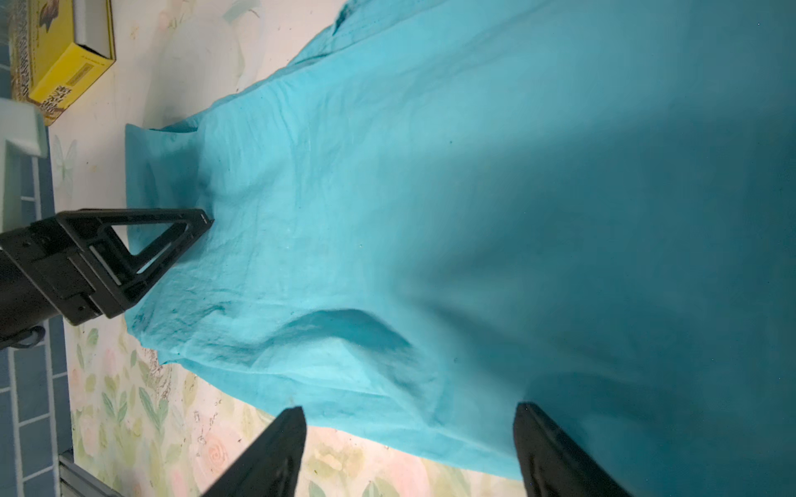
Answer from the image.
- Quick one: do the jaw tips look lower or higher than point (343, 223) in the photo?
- lower
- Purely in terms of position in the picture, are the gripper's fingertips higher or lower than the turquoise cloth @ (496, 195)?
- lower
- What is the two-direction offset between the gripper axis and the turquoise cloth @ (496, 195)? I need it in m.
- 0.044 meters right, 0.052 meters up
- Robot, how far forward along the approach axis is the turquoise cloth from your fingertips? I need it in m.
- approx. 0.068 meters
